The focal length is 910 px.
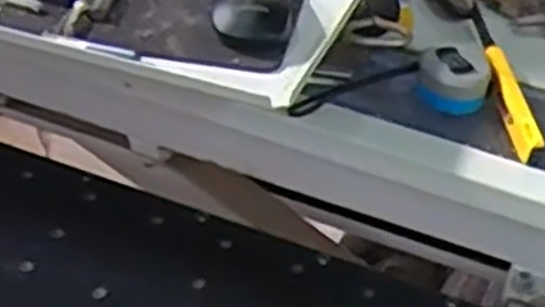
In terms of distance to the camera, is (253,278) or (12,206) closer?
(253,278)

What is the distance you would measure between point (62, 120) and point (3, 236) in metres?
0.941

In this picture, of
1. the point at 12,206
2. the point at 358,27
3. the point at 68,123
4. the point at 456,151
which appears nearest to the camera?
the point at 456,151

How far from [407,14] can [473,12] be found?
7.7 centimetres

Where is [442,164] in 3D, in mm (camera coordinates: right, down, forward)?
(140, 9, 745)

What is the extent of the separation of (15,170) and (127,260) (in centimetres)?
19.7

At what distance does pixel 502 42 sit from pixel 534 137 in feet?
0.521

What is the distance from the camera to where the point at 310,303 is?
802mm

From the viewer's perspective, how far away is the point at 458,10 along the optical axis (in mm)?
889

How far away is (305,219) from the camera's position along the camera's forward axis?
1.619 metres

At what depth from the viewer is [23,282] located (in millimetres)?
838

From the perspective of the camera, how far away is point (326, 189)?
139.4cm

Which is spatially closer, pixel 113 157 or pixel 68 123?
pixel 113 157

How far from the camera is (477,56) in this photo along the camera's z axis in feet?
2.614

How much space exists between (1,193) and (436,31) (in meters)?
0.456

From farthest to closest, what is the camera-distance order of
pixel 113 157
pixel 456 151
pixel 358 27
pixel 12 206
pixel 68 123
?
pixel 68 123 > pixel 113 157 > pixel 12 206 > pixel 358 27 > pixel 456 151

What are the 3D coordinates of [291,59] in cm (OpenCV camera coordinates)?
(1.4, -6.9, 67.0)

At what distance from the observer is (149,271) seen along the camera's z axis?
32.74 inches

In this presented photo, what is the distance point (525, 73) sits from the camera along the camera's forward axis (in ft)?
2.737

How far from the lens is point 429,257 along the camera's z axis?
1.599 meters

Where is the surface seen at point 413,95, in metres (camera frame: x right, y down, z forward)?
(0.128, -0.053, 0.822)

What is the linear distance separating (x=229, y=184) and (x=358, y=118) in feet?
2.220

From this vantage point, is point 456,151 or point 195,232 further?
point 195,232
